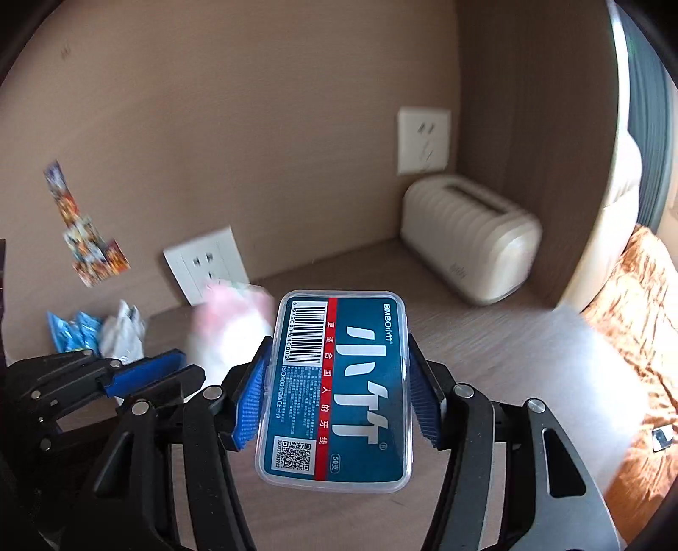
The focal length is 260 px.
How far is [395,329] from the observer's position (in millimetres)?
102

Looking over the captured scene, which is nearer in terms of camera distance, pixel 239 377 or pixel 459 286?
pixel 239 377

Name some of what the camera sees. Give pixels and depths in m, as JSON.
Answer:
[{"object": "wall socket", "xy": [422, 140], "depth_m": 0.292}, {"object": "cream ribbed box", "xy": [470, 250], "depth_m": 0.241}]

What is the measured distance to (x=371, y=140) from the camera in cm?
27.4

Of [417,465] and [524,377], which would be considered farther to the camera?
[524,377]

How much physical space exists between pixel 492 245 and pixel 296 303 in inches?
7.98

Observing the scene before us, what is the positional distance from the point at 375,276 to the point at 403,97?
22.9cm

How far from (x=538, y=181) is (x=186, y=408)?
1.163 ft

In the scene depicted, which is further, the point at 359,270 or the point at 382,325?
the point at 359,270

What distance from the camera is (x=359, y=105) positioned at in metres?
0.24

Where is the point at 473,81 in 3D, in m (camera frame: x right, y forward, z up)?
(0.179, 0.233, 0.260)

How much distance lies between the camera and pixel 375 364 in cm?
9.3

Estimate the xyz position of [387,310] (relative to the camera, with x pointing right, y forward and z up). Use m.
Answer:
(0.021, 0.107, -0.013)

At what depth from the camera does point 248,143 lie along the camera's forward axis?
22.8cm

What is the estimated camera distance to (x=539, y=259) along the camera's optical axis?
0.25 metres

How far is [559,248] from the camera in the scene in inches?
8.60

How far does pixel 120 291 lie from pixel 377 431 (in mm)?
345

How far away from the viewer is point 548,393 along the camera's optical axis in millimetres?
170
